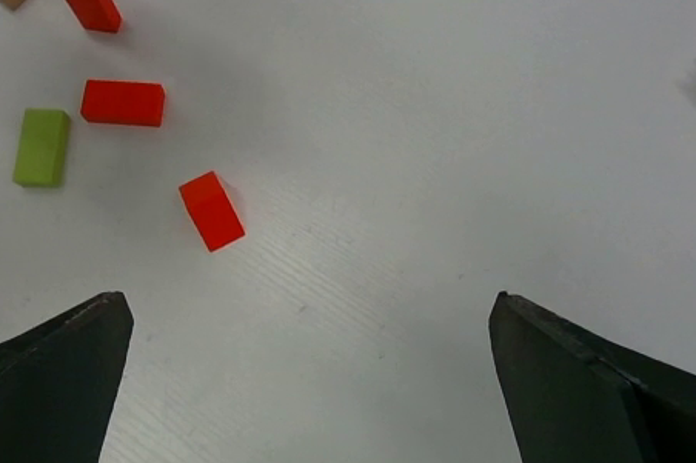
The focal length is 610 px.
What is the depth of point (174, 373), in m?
0.358
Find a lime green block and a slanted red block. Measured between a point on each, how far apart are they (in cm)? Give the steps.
Lime green block: pixel (42, 148), depth ≈ 38.2 cm
Slanted red block: pixel (111, 102), depth ≈ 38.8 cm
Gap across the image ≈ 5.2 cm
Depth gap = 38.8 − 38.2 = 0.6 cm
Total distance = √(gap across the image² + depth gap²) = √(5.2² + 0.6²) = 5.2 cm
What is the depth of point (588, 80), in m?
0.399
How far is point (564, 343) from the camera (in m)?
0.105
